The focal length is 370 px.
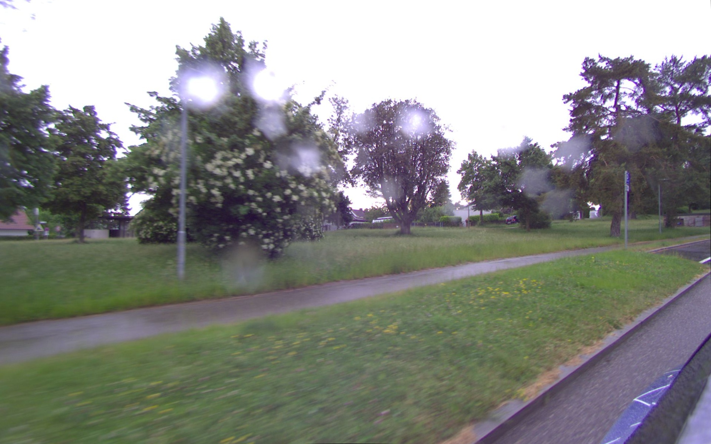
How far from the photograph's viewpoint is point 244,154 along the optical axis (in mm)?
9166

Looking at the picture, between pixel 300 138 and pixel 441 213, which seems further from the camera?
pixel 441 213

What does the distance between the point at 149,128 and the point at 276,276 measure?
8.27m

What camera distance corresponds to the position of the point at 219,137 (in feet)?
29.9

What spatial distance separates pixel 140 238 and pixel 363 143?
57.4 ft

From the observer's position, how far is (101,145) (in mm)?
25723

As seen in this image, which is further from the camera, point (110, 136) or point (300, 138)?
point (110, 136)

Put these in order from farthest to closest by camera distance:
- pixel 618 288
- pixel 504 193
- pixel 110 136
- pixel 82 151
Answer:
pixel 504 193, pixel 110 136, pixel 82 151, pixel 618 288

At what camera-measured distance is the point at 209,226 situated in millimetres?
9363

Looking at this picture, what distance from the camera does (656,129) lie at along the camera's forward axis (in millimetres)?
25329

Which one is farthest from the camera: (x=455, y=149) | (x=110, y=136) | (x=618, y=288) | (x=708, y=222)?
(x=708, y=222)

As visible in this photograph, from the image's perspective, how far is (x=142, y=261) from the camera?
857 centimetres

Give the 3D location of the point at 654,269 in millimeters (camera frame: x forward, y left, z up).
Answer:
(8857, -7318, -1207)

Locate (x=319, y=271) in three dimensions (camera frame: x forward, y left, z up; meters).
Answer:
(8.43, 0.72, -1.19)

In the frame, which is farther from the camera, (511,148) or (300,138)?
(511,148)

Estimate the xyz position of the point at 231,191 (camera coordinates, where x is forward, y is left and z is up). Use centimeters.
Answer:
(876, 285, 61)

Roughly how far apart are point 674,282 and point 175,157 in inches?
452

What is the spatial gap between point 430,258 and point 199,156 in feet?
23.2

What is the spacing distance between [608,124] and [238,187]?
88.7 ft

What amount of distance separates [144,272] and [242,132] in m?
4.24

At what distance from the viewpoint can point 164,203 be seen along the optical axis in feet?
42.3

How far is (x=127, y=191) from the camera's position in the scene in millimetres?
12184

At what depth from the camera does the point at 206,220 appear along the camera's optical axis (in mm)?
9953
